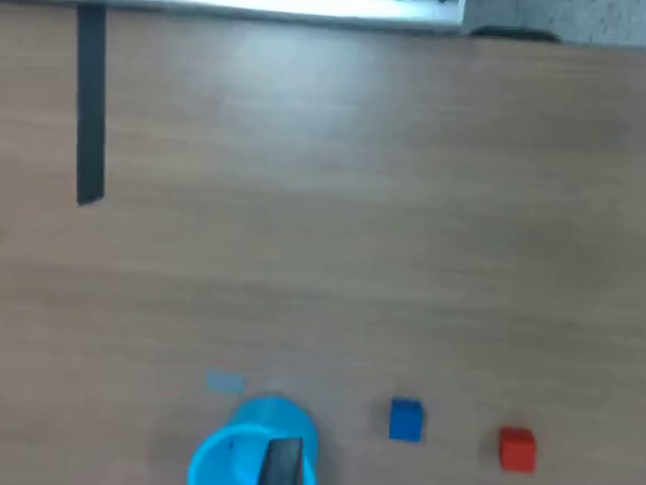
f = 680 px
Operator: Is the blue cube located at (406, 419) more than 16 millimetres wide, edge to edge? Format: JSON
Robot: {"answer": true}
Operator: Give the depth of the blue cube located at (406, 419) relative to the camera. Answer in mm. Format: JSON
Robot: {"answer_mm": 558}
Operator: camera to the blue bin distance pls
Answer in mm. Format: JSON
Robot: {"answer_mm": 596}
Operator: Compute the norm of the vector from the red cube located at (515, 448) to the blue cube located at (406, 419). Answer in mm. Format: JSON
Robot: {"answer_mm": 90}
